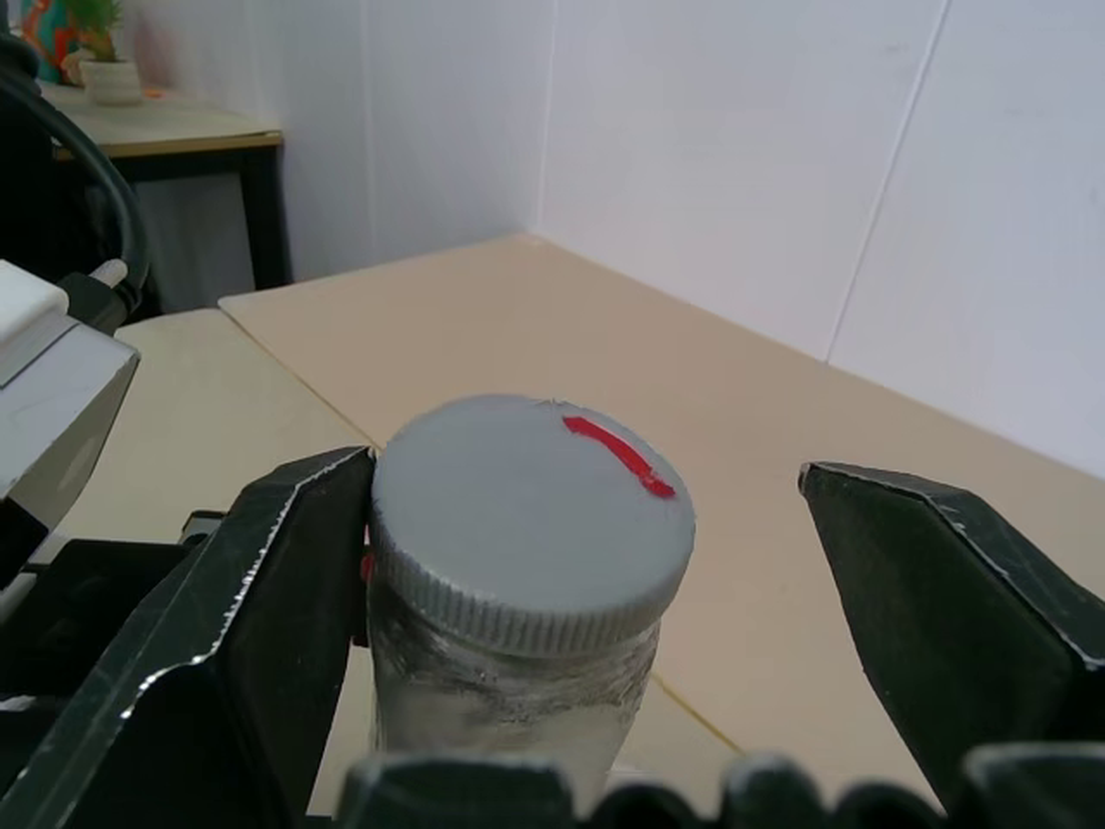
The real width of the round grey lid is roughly 42 millimeters.
